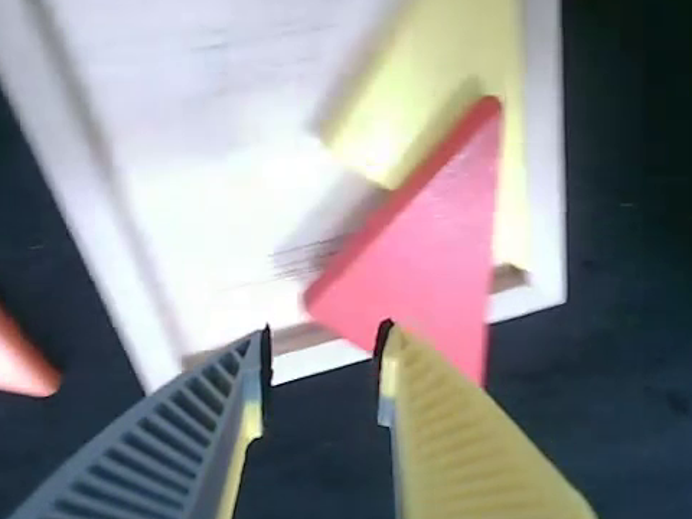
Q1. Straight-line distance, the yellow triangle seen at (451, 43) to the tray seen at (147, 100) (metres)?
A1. 0.073 m

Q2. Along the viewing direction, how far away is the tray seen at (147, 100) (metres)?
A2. 0.150 m

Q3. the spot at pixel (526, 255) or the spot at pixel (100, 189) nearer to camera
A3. the spot at pixel (100, 189)

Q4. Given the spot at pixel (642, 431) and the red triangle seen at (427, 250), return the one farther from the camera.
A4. the spot at pixel (642, 431)

